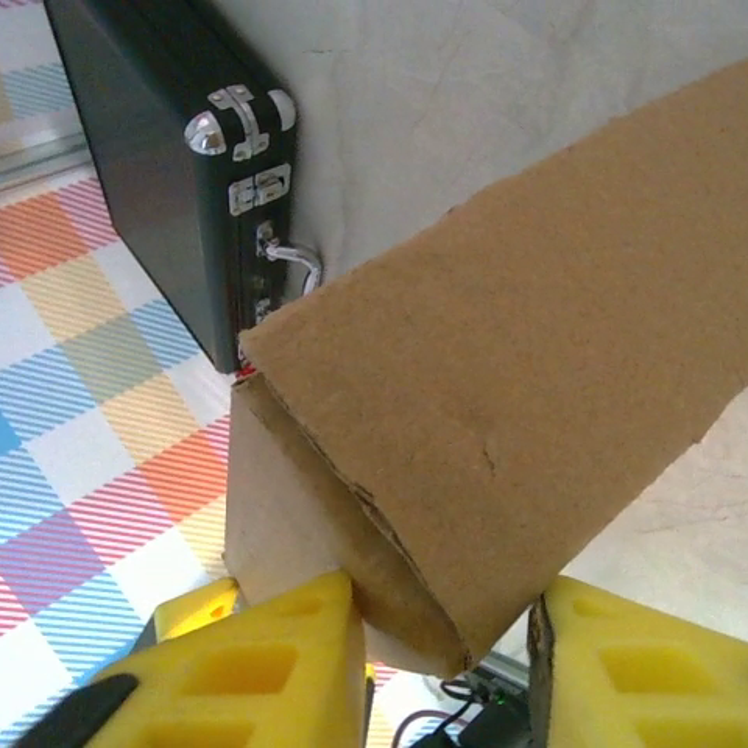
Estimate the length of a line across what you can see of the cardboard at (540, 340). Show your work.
Real span ≈ 5.2 cm
Edges: (430, 229), (665, 466)
Apparent span = sqrt((665 - 430)^2 + (466 - 229)^2) = 334 px
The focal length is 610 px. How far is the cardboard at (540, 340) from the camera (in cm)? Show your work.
Distance from the camera = focal length * real span / apparent span = 610 * 5.2 / 334 = 9.5 cm
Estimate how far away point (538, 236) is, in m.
0.102
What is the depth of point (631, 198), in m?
0.112
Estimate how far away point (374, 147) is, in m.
0.315
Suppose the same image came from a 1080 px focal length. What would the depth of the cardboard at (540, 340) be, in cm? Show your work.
Distance from the camera = focal length * real span / apparent span = 1080 * 5.2 / 334 = 16.8 cm
